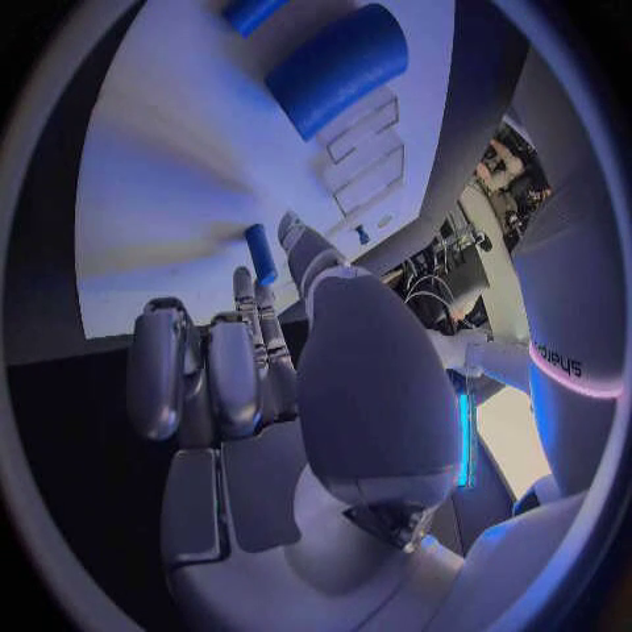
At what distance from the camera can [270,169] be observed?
0.331ft

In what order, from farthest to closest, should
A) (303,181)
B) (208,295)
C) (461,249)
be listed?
(461,249)
(208,295)
(303,181)

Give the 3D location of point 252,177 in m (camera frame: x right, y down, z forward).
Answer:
(-0.039, -0.073, 0.099)

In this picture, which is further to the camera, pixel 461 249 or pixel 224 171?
pixel 461 249

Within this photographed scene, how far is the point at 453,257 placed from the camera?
1.270 m

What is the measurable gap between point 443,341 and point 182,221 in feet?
1.882

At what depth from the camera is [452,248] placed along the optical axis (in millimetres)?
1255

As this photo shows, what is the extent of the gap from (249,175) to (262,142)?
0.068 ft

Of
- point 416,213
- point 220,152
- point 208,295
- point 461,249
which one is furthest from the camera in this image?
point 461,249

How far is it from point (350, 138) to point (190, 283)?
0.578 ft

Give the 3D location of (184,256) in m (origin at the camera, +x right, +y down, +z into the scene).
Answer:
(-0.104, -0.039, 0.121)

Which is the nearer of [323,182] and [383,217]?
[323,182]

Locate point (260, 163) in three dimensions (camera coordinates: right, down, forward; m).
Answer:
(-0.032, -0.077, 0.094)

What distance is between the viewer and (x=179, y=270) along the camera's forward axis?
13.1 centimetres

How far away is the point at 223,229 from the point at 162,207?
0.051 metres

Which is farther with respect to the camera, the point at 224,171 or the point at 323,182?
the point at 323,182

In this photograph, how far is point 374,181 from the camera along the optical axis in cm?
13.4

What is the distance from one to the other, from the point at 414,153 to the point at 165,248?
23.7cm

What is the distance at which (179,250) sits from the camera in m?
0.114

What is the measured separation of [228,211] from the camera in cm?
11.3

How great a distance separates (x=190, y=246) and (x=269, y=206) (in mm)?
69

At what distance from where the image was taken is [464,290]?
1.197 m

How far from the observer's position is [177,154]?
6.1 centimetres
